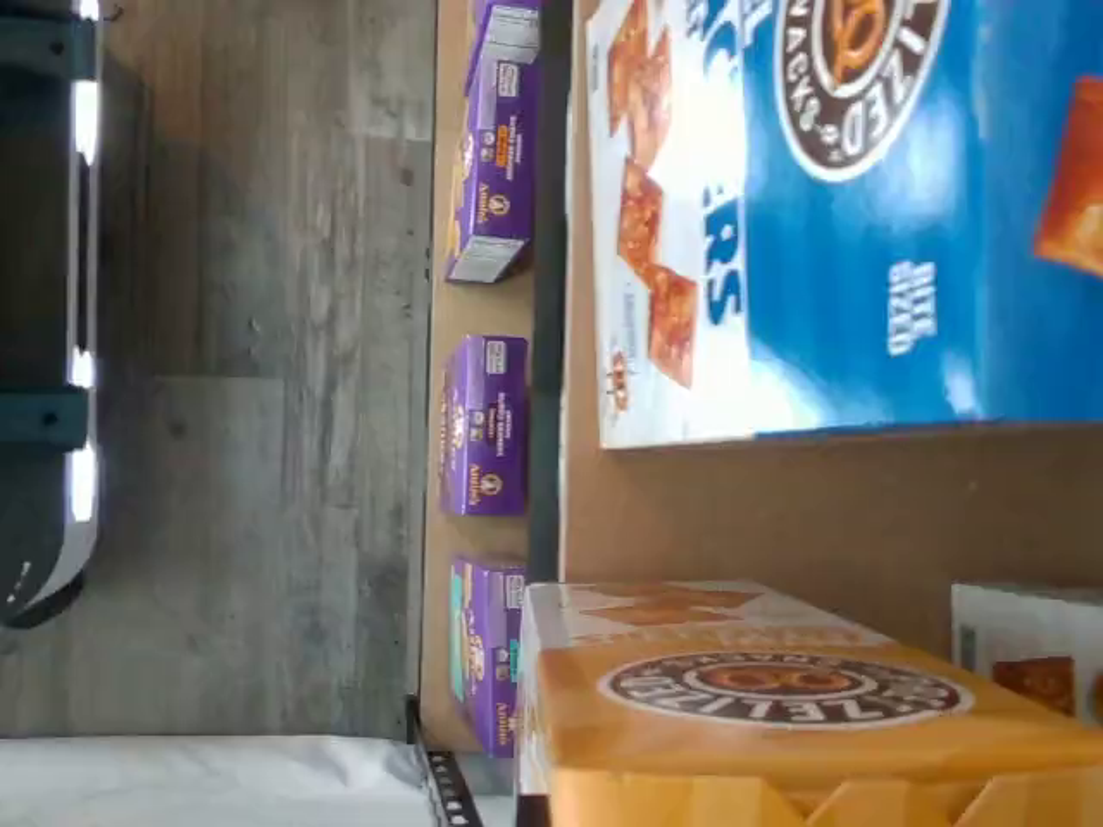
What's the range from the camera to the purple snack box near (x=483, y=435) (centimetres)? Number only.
78.7
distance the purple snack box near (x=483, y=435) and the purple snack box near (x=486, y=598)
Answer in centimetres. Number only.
12.4
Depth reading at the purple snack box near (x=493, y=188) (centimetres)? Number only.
79.9
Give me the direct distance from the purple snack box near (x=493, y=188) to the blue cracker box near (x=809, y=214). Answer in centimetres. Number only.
63.9
